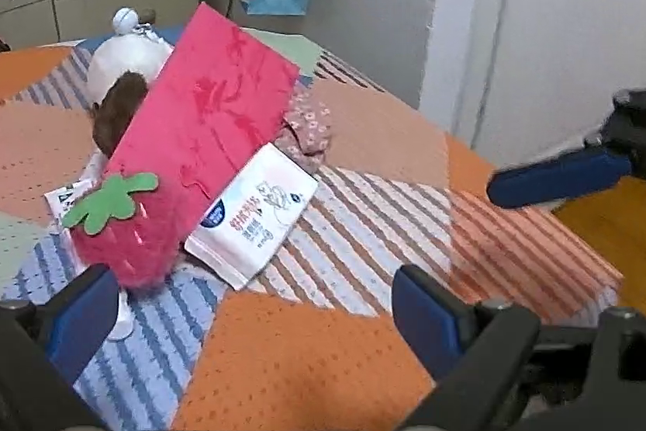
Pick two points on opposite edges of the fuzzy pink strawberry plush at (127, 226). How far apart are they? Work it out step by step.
Actual span ≈ 5.6 cm
Edge pixels: (89, 191), (172, 268)
Span in the image = sqrt((172 - 89)^2 + (268 - 191)^2) = 113 px
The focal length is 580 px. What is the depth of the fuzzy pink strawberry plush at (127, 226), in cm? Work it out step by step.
Depth = focal length * actual span / span in the image = 580 * 5.6 / 113 = 28.7 cm
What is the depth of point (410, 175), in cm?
38.9
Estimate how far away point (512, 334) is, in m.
0.09
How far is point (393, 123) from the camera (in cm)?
44.4
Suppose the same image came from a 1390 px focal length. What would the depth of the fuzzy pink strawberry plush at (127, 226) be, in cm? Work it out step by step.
Depth = focal length * actual span / span in the image = 1390 * 5.6 / 113 = 68.9 cm
